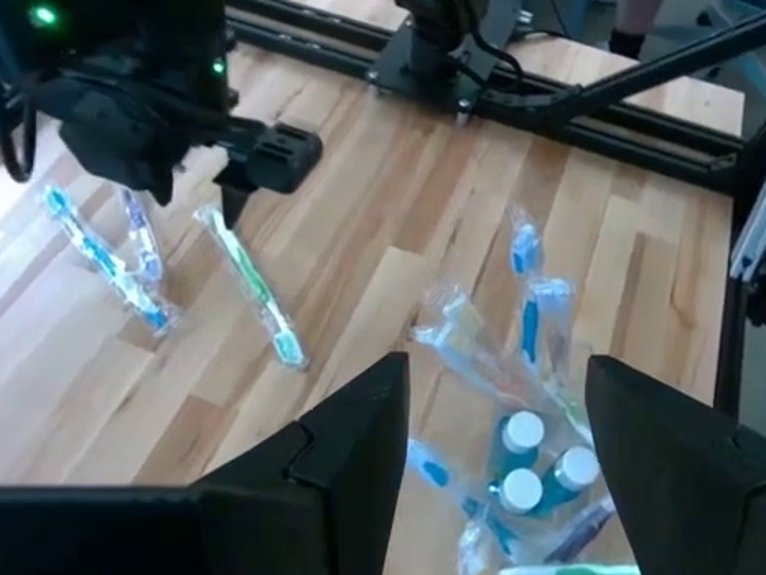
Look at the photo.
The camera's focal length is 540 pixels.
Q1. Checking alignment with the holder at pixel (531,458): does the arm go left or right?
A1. right

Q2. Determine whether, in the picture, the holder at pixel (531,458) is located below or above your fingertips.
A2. below

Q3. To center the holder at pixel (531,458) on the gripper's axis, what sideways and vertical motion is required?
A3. right 4.2 cm / down 16.0 cm

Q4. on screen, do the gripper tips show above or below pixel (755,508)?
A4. above

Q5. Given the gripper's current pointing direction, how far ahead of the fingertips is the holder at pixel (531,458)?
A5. 18.4 cm

